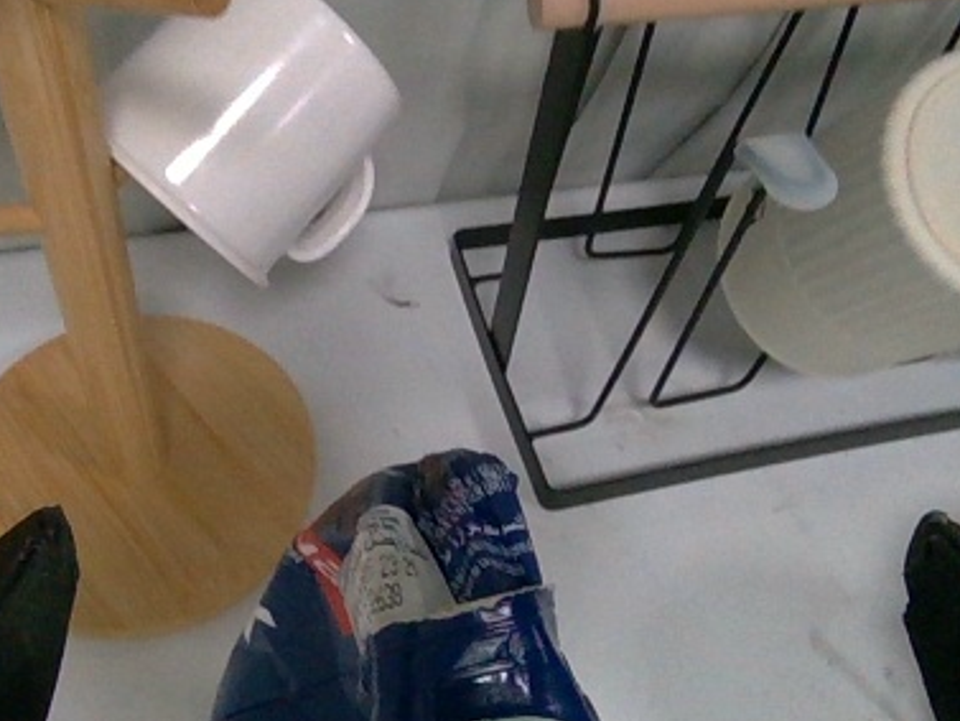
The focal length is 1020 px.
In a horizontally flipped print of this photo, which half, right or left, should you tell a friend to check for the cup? right
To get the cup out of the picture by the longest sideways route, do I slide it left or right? right
